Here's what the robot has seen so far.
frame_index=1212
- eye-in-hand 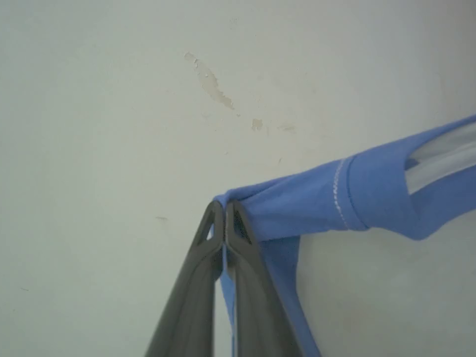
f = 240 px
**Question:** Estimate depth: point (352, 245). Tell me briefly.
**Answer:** In this image, the depth of point (352, 245) is roughly 34.0cm.

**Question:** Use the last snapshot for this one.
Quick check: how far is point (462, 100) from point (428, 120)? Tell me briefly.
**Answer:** The Euclidean distance from point (462, 100) to point (428, 120) measures 7.3cm.

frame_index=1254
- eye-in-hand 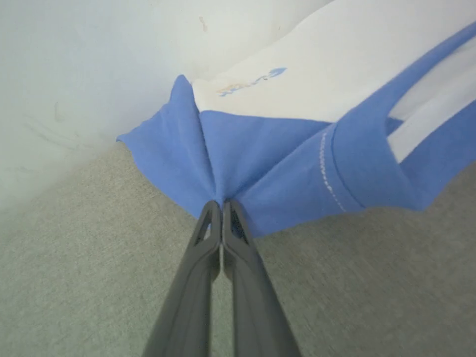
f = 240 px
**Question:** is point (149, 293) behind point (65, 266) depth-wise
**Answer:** no

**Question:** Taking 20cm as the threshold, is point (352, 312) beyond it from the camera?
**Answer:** no

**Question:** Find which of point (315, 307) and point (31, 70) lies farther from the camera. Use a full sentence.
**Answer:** Comparing point (31, 70) and point (315, 307), the more distant object is point (31, 70).

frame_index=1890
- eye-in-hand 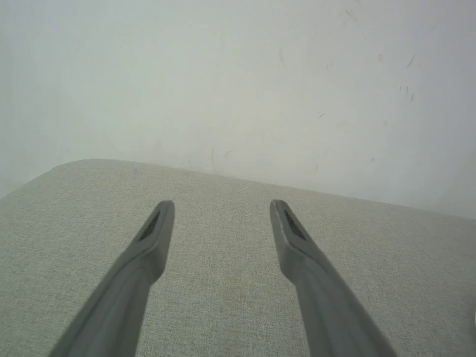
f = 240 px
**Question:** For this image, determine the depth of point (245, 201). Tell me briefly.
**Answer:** From the lens, point (245, 201) is about 39.4cm away.

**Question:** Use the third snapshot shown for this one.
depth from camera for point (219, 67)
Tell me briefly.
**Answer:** The z-distance from the camera to point (219, 67) is 52.9cm.

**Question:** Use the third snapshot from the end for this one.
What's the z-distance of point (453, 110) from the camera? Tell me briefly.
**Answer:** The photo places point (453, 110) at a depth of 38.8cm.

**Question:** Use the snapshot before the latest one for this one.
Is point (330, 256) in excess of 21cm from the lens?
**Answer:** no

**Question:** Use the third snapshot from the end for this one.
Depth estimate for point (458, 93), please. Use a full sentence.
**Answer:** As far as I can tell, point (458, 93) is 38.1cm from the camera.

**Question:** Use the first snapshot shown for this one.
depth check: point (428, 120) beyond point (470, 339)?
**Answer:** no

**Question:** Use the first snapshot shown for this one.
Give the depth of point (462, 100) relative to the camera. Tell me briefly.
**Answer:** The scene depth at point (462, 100) is 38.8cm.

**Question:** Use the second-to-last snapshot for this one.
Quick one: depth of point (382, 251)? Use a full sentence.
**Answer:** Seen from the camera, point (382, 251) lies at a depth of 12.2cm.

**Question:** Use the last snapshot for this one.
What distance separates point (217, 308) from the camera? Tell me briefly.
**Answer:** The camera sees point (217, 308) at a depth of 22.0cm.

